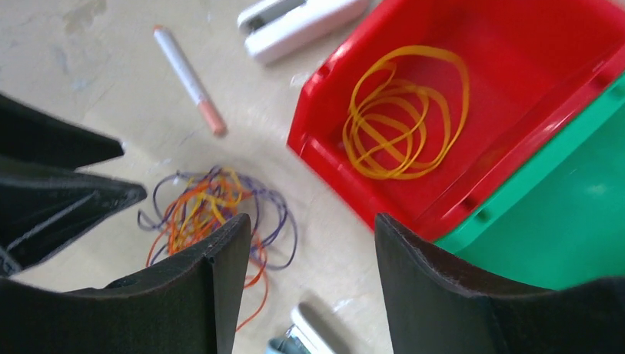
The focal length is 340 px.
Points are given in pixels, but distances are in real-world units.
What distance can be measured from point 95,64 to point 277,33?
213 mm

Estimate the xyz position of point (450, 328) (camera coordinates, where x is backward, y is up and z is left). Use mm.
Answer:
(-65, -30, -27)

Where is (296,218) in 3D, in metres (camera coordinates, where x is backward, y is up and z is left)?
(-0.285, -0.036, 0.014)

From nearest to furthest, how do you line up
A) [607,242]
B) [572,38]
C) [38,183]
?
1. [38,183]
2. [572,38]
3. [607,242]

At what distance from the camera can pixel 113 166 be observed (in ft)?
1.101

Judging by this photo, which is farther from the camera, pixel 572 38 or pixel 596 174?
pixel 596 174

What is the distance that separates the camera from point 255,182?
296 mm

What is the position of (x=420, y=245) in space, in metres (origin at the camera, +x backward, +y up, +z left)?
(-0.102, -0.021, -0.033)

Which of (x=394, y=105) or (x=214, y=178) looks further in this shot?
(x=214, y=178)

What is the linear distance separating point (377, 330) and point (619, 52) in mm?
233

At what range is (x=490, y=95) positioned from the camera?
249mm

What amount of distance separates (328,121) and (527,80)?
0.490 ft

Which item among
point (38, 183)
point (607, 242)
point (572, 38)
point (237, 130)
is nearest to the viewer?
point (38, 183)

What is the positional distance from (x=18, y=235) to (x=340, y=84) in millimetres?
206

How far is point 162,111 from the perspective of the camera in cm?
32.4

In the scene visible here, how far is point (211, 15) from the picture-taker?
0.314 metres

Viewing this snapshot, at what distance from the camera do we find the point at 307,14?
0.260m

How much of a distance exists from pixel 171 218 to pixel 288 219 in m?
0.105

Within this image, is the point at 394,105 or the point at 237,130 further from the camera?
the point at 237,130

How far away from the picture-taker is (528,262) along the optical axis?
23.8cm

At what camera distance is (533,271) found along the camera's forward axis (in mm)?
237

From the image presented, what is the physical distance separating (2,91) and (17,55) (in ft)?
0.148

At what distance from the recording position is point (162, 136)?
32.2cm
